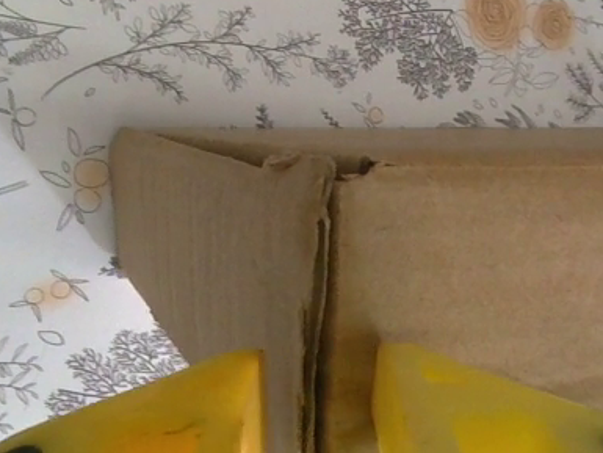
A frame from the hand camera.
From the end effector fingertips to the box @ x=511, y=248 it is 4.0cm.
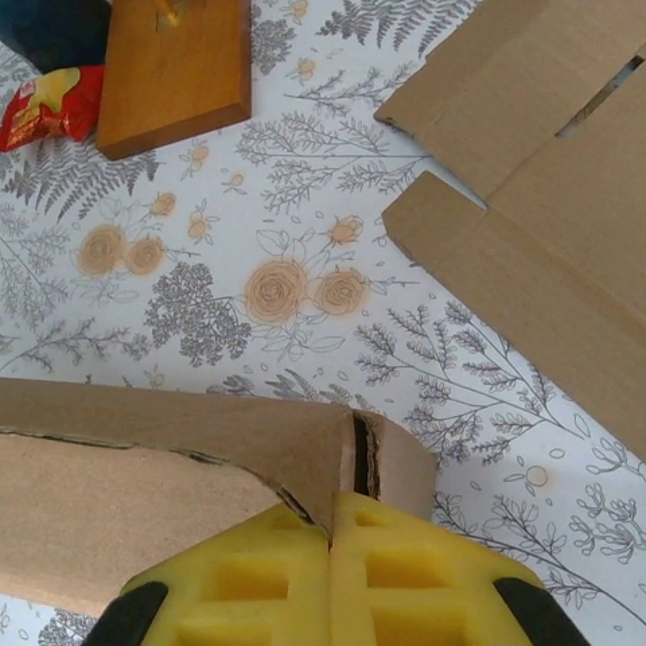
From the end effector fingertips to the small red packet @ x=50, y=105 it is 41.8cm.
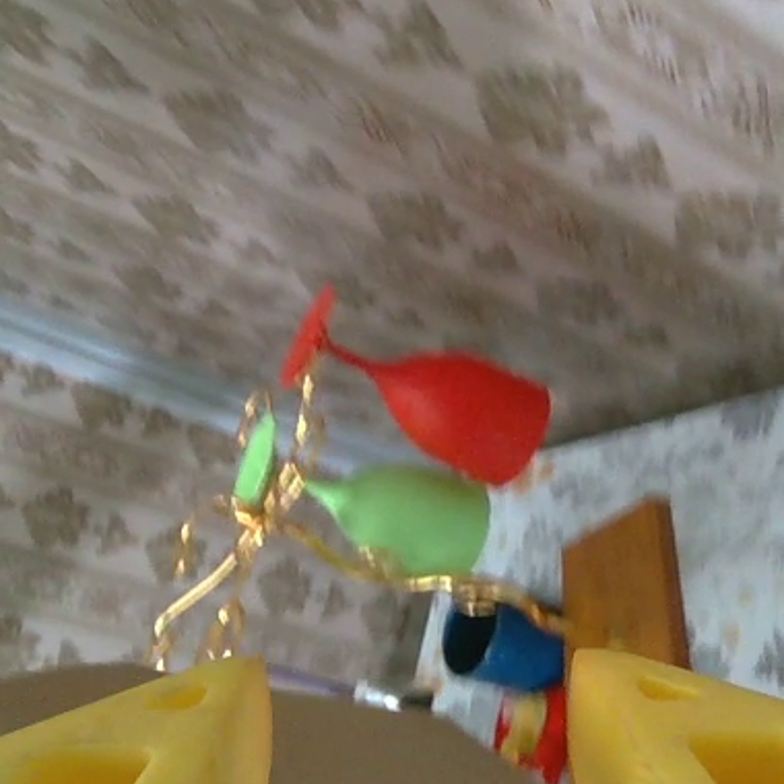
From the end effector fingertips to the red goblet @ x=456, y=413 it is 43.8cm.
